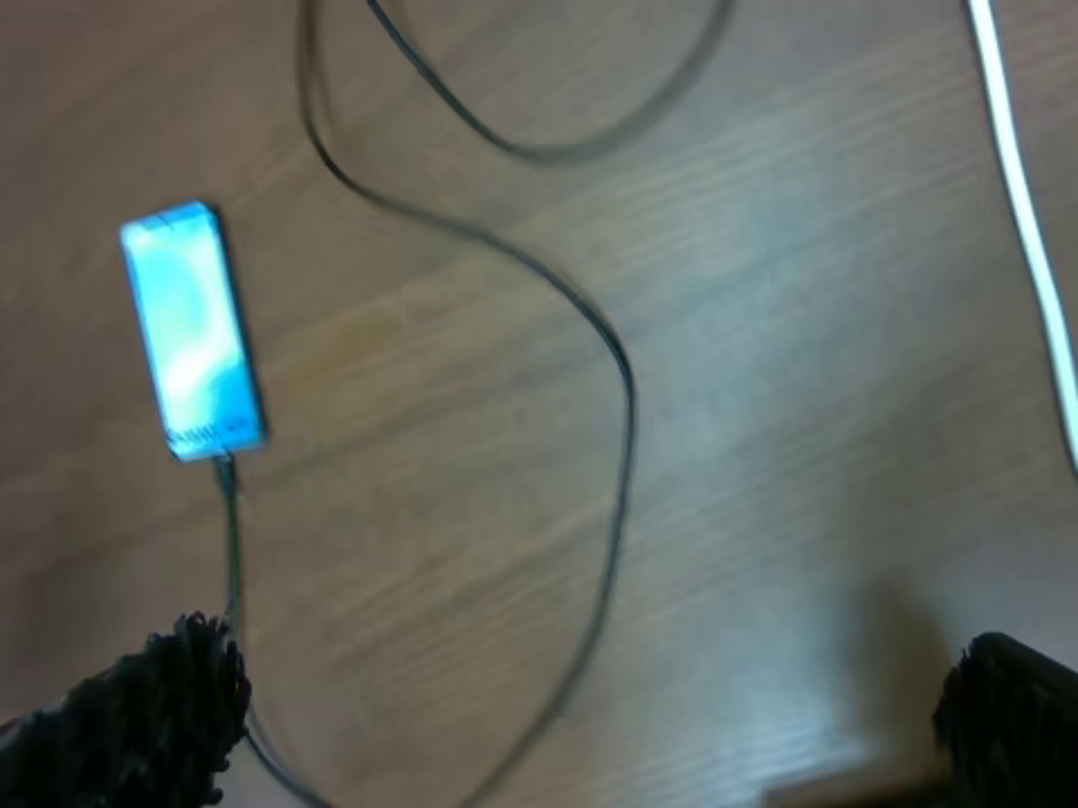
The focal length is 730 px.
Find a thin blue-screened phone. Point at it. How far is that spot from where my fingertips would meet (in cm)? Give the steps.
Where the fingertips would meet: pixel (609, 668), depth ~ 9.5 cm
Thin blue-screened phone: pixel (205, 389), depth ~ 47.2 cm
Ahead = object depth - fingertip depth = 47.2 - 9.5 = 37.7 cm
Right of the fingertips ~ -26.4 cm
Down from the fingertips ~ -4.2 cm
Total distance = sqrt(ahead**2 + right**2 + down**2) = sqrt(37.7**2 + (-26.4)**2 + (-4.2)**2) = 46.2 cm
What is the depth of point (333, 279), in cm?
45.2
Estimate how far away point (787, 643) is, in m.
0.400
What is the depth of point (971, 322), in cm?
36.4
